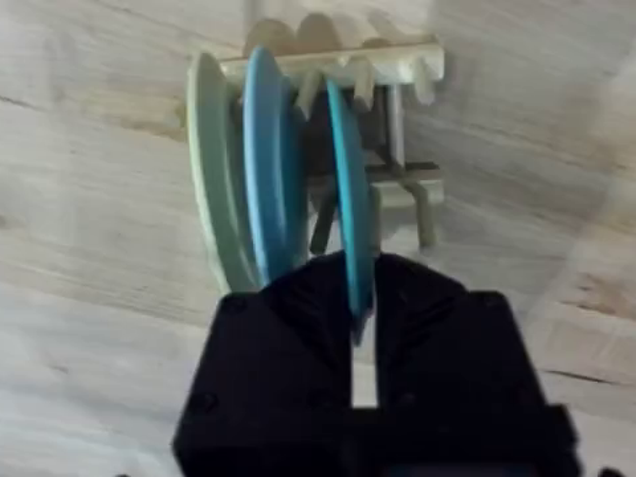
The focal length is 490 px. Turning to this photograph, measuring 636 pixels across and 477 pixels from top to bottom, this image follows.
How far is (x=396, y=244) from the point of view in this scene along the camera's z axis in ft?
0.979

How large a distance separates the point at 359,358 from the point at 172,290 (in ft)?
0.451

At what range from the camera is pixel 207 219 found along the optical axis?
17.2cm

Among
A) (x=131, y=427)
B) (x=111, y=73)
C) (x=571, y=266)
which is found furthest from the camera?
(x=131, y=427)

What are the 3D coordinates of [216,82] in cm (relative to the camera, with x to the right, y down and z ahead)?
(-4.0, -6.1, 19.4)

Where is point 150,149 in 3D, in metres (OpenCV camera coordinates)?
(-0.096, -0.052, 0.288)

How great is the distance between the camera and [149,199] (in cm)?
30.5

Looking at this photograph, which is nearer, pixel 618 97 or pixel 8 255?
pixel 618 97

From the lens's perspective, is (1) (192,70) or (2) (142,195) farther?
(2) (142,195)

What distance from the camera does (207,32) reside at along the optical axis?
250 millimetres

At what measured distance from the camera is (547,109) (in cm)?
24.5

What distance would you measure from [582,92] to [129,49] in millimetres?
236

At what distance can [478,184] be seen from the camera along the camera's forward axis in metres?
0.272

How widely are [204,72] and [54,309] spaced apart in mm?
257

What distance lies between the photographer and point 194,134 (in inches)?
6.57

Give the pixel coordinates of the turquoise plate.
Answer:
[351, 199]

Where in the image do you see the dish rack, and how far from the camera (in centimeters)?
[387, 133], 25.9 centimeters

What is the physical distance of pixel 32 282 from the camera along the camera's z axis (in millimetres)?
351

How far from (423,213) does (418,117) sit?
5.2 centimetres
